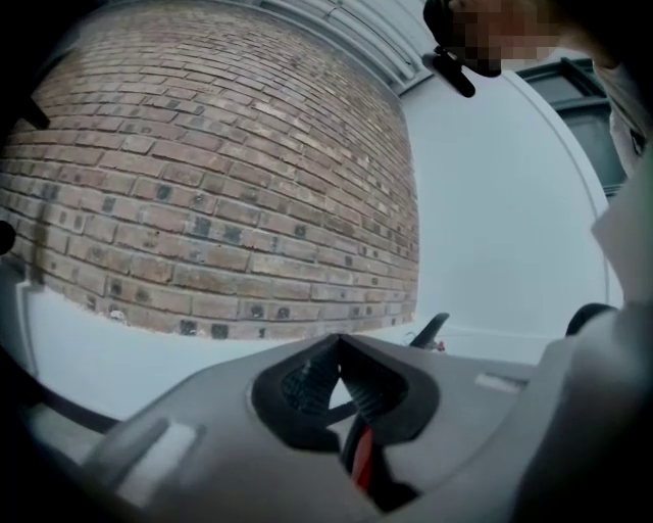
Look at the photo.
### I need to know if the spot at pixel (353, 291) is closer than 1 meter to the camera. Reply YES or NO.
YES

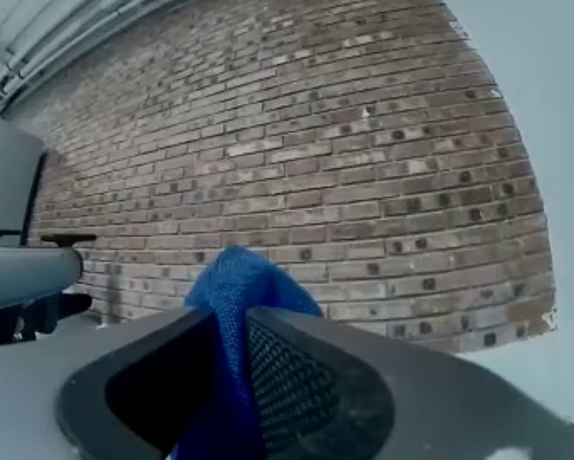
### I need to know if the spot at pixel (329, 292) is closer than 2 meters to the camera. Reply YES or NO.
YES

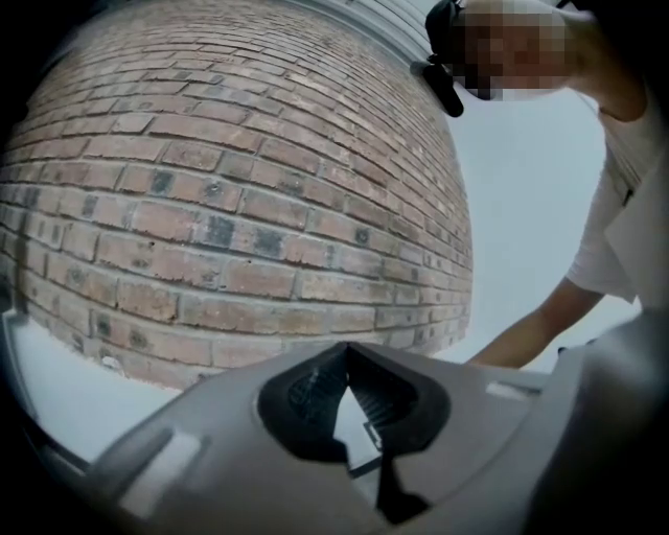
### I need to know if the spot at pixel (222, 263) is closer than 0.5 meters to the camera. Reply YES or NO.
YES

